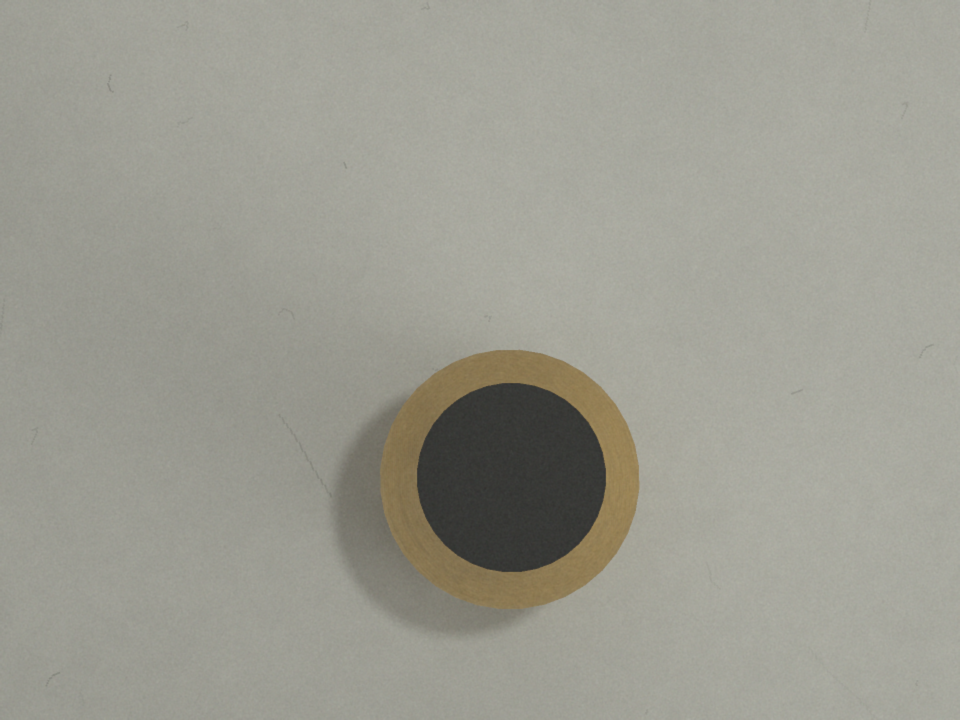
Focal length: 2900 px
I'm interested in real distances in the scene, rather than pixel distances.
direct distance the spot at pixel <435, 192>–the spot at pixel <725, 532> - 8.9 cm
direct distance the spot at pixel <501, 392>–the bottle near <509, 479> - 1.4 cm
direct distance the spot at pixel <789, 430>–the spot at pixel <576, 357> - 4.5 cm
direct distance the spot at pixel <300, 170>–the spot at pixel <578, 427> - 13.9 cm
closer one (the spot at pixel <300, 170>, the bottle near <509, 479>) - The bottle near <509, 479>
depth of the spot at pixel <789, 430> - 57.6 cm
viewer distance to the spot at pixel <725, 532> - 57.5 cm
